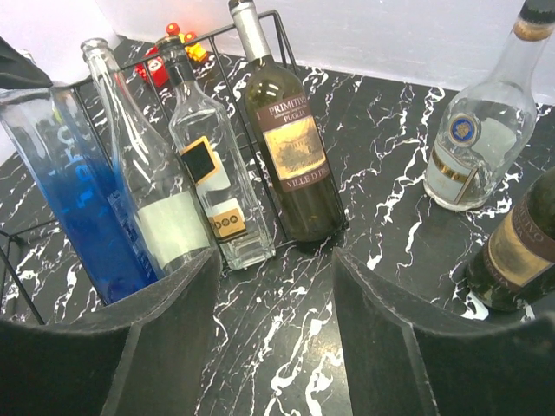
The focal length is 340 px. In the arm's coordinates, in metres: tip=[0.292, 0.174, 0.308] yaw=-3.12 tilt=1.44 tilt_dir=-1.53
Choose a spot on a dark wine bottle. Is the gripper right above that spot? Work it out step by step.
Dark wine bottle: at (512, 273)
Where the gripper would land: (320, 363)
Error right in the picture ≈ 0.187 m
Error up in the picture ≈ 0.057 m
Picture right, in the arm's axes = (cos(yaw), sin(yaw)) = (cos(-3.12), sin(-3.12)) = (-1.000, -0.022)
Picture up, in the arm's axes = (-sin(yaw), cos(yaw)) = (0.022, -1.000)
Move = error right × picture right + error up × picture up = 0.187 × (-1.000, -0.022) + 0.057 × (0.022, -1.000) = (-0.186, -0.061) m
New position = tip + move = (0.292, 0.174) + (-0.186, -0.061) = (0.106, 0.113) m
Length of the move = √((-0.186)² + (-0.061)²) = 0.196 m
Lined up (within 0.02 m)? 0.196 ≥ 0.02, so no
